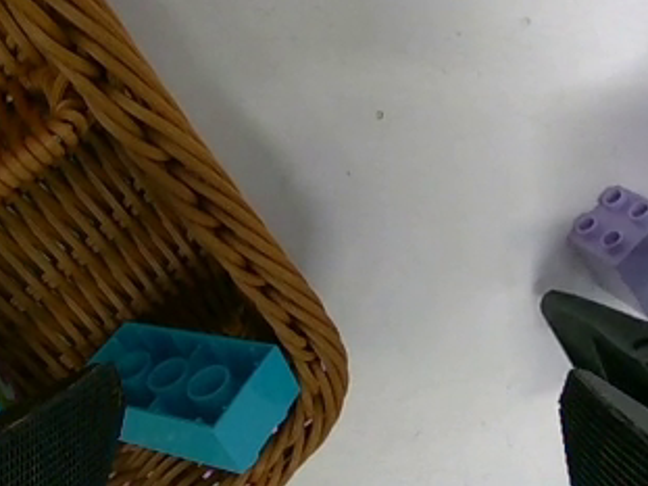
How far back from the lens is the spot at 117,261?
Answer: 10.1in or so.
What's the depth of the spot at 3,378 in this frame?
Answer: Somewhere near 9.6in.
Quick check: how far is the spot at 3,378 from the spot at 403,336?
Answer: Close to 5.9in.
